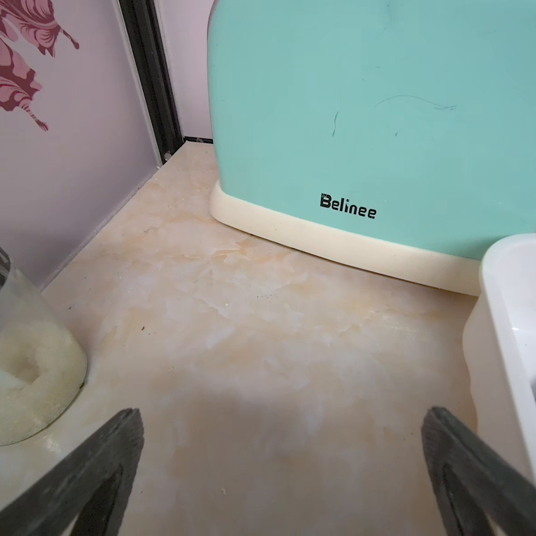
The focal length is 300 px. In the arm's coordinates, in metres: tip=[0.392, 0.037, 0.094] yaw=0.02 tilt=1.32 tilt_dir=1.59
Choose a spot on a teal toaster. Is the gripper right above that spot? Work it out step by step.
Teal toaster: pixel (408, 121)
Where the gripper would land: (276, 495)
Gap right in the picture ≈ 0.075 m
Gap up in the picture ≈ 0.142 m
Picture right, in the arm's axes = (cos(yaw), sin(yaw)) = (cos(0.02), sin(0.02)) = (1.000, 0.020)
Picture up, in the arm's axes = (-sin(yaw), cos(yaw)) = (-0.020, 1.000)
Move = gap right · picture right + gap up · picture up = 0.075 · (1.000, 0.020) + 0.142 · (-0.020, 1.000) = (0.072, 0.143) m
Goal = tip + move = (0.392, 0.037) + (0.072, 0.143) = (0.464, 0.180) m
Distance to move = √(0.072² + 0.143²) = 0.160 m
Lined up (within 0.02 m)? 0.160 ≥ 0.02, so no
